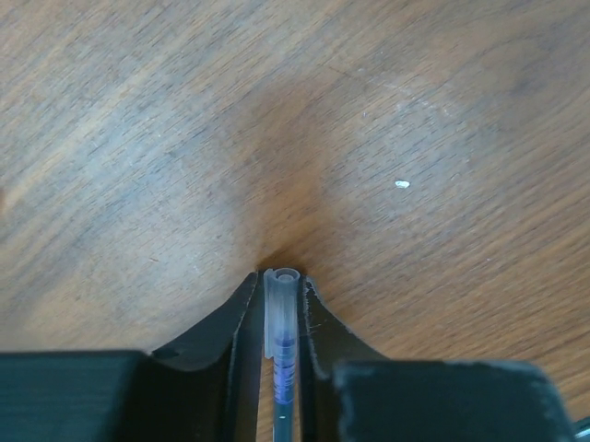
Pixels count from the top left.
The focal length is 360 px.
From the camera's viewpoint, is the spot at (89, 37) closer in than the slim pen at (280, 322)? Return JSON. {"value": true}
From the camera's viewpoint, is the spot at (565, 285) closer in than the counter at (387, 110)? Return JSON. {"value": false}
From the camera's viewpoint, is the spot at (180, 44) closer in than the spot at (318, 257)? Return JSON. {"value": true}
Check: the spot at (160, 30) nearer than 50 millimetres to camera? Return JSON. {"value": false}
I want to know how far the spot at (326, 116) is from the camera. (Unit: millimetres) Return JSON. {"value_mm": 129}
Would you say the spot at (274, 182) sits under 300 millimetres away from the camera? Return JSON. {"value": true}
